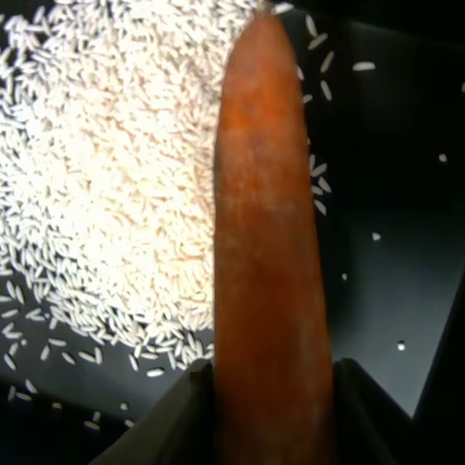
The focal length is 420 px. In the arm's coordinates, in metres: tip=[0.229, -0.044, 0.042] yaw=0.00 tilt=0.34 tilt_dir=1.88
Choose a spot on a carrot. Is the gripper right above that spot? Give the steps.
Carrot: pixel (273, 359)
Spot straight below the gripper: (265, 381)
Gap right in the image ≈ 0.003 m
Gap up in the image ≈ 0.012 m
Image right, in the arm's axes = (cos(yaw), sin(yaw)) = (cos(0.00), sin(0.00)) = (1.000, 0.000)
Image up, in the arm's axes = (-sin(yaw), cos(yaw)) = (0.000, 1.000)
Move = gap right × image right + gap up × image up = 0.003 × (1.000, 0.000) + 0.012 × (0.000, 1.000) = (0.003, 0.012) m
New position = tip + move = (0.229, -0.044) + (0.003, 0.012) = (0.232, -0.032) m
Length of the move = √(0.003² + 0.012²) = 0.012 m
Lined up (within 0.02 m)? 0.012 < 0.02, so yes
